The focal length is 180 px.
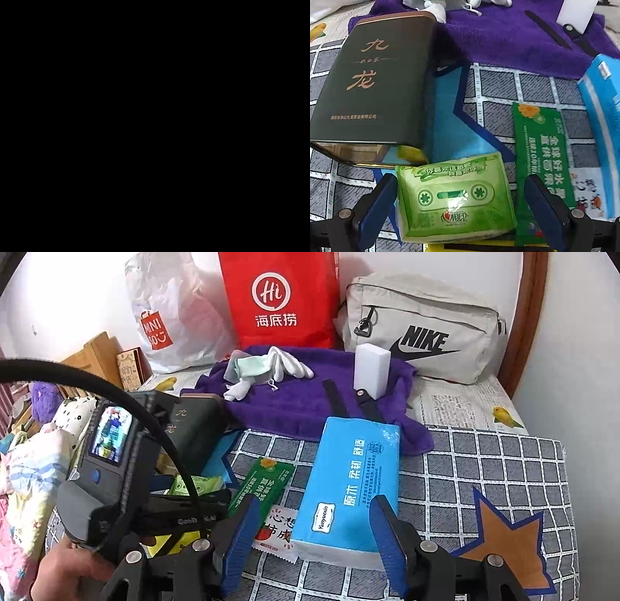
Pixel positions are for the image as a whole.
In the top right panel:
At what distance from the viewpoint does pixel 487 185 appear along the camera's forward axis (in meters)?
0.104

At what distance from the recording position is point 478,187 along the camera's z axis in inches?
4.06

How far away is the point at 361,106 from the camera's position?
0.087 m

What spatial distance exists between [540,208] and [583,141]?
0.111 meters

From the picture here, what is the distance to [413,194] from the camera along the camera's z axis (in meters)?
0.102

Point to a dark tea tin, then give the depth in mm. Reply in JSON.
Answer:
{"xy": [375, 90], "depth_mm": 92}

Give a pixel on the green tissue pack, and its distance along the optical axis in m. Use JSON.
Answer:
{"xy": [457, 198], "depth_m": 0.100}

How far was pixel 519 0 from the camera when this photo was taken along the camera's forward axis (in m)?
0.263

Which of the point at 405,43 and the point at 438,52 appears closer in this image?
the point at 405,43

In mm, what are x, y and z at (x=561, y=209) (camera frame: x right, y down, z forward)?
(47, 40, 72)

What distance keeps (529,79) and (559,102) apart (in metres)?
0.041

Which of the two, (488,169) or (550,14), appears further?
(550,14)

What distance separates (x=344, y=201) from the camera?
116mm

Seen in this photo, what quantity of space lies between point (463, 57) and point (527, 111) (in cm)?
8.3

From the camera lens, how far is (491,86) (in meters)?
0.171

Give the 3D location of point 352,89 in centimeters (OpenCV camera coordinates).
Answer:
(-6.7, -2.2, 9.2)

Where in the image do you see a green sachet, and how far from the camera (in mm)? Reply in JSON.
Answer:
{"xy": [543, 158], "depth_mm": 138}

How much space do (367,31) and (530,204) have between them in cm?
17.2

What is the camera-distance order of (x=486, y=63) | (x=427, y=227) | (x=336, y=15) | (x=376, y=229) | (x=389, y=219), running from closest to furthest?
1. (x=376, y=229)
2. (x=427, y=227)
3. (x=389, y=219)
4. (x=486, y=63)
5. (x=336, y=15)

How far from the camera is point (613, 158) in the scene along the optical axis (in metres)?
0.124
